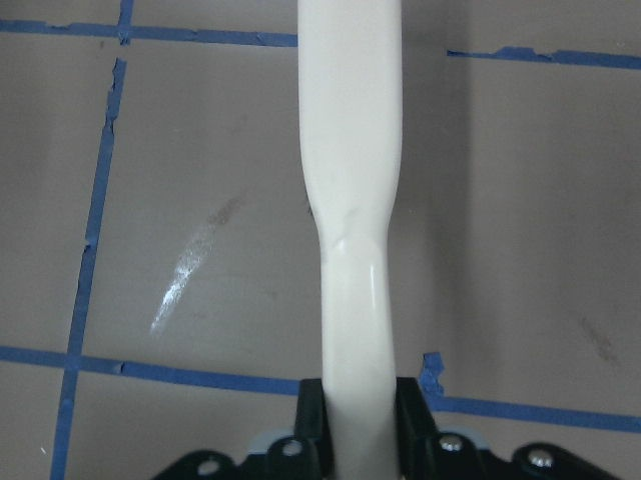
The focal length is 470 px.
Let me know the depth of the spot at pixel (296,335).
Estimated at 12.2 inches.
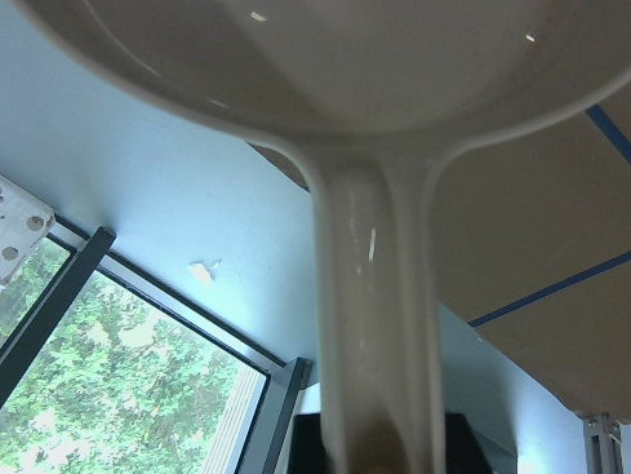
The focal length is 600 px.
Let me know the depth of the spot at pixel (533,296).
Estimated at 23.3 inches.
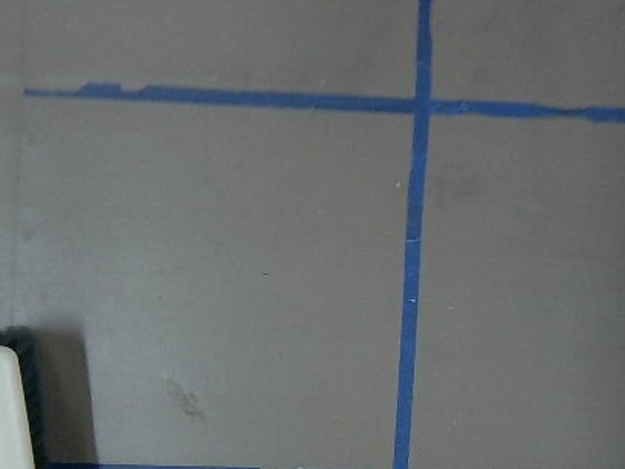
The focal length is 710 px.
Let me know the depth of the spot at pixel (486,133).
Estimated at 18.0 inches.
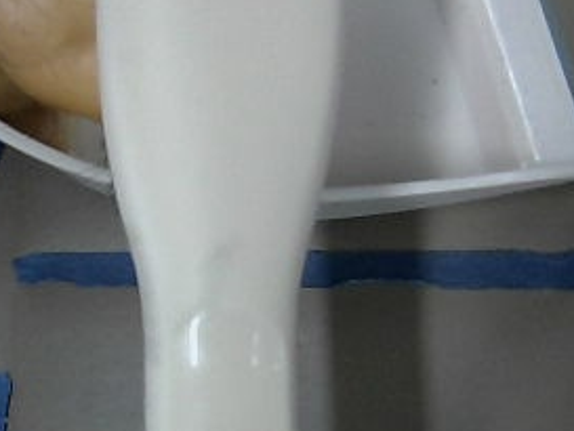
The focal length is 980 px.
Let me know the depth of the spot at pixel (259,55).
Estimated at 5.9 inches.
